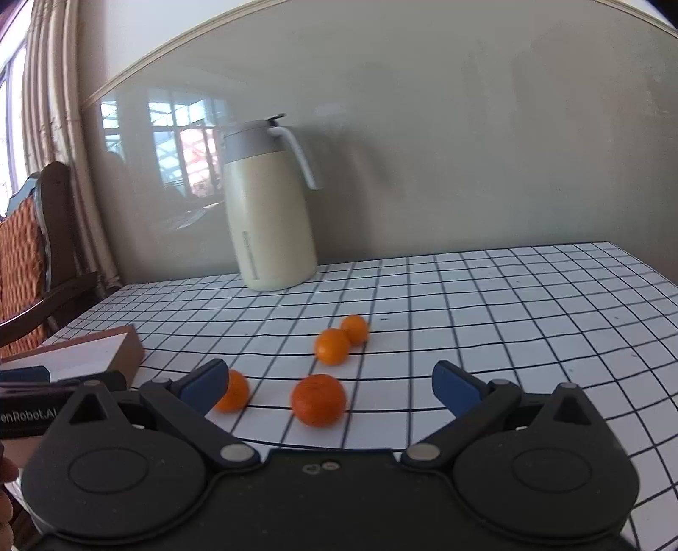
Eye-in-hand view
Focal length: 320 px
(1) Where along the depth axis is the spot at 512,413, counting from the camera? Measure in millimetres.
Solution: 76mm
(2) What depth would a depth sensor at the camera report for the spot at 164,164? Measure in millimetres.
Solution: 614mm
(3) Please identify which of the spot at 555,355 and the spot at 230,224 is nearest the camera.
Solution: The spot at 555,355
(4) Estimate depth: the spot at 69,374. Measure in millimetres.
Solution: 330mm
(5) What margin of depth does the spot at 409,202 have over the spot at 338,293? Measure in millimetres.
Solution: 82mm
